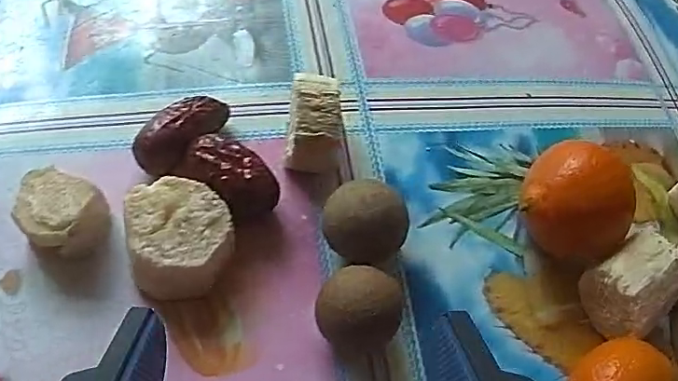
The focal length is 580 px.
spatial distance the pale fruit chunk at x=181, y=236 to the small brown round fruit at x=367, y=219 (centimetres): 4.7
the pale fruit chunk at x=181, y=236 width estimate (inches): 1.1
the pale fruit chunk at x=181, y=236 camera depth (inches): 5.5
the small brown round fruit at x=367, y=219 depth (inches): 5.7
